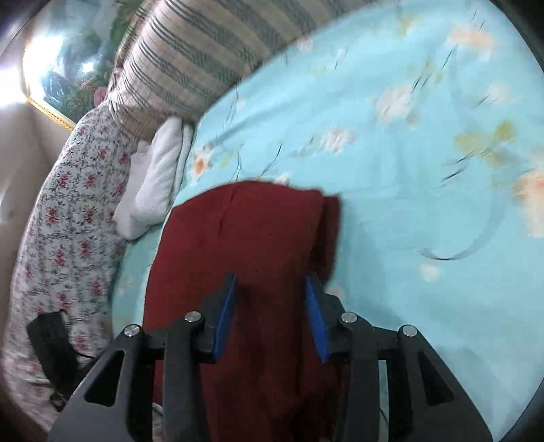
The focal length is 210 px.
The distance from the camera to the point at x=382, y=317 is 4.6 inches.
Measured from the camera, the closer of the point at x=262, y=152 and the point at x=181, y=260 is the point at x=181, y=260.
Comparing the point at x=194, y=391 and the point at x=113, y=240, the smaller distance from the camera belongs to the point at x=194, y=391.
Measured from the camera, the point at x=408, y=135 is 6.3 inches away.
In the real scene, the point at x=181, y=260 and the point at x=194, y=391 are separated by 6.0 inches, point to point.
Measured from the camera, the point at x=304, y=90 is 11.1 inches away.
